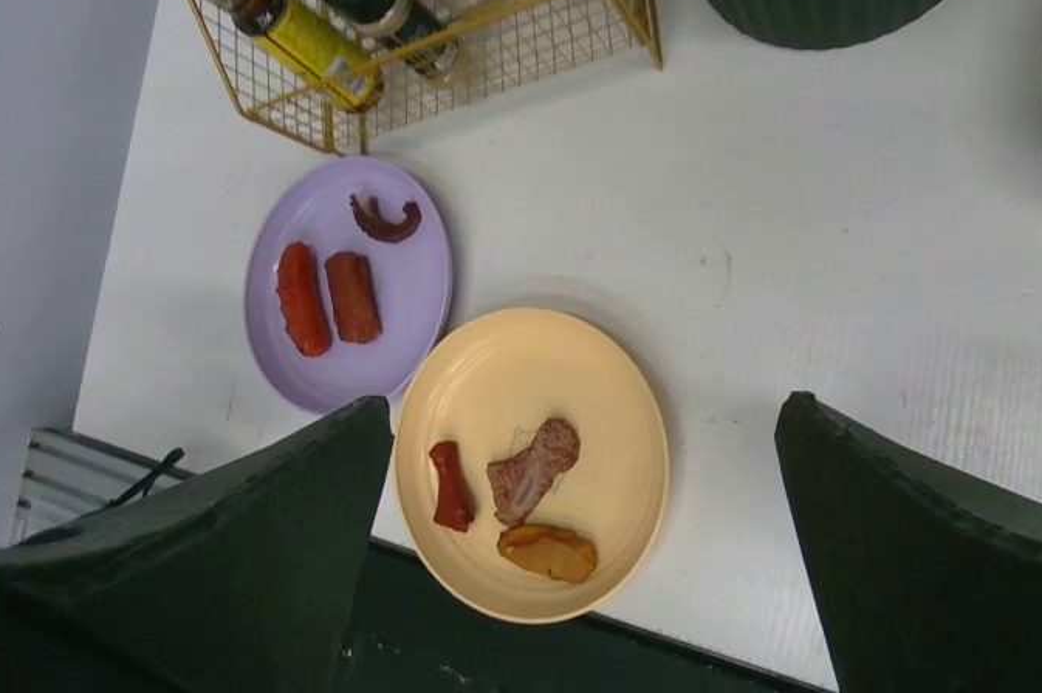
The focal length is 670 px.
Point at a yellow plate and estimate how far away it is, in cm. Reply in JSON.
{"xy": [527, 367], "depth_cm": 45.6}
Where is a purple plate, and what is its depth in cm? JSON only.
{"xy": [353, 372], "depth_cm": 51.5}
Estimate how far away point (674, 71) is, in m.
0.443
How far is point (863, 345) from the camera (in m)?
0.383
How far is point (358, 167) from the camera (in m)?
0.514
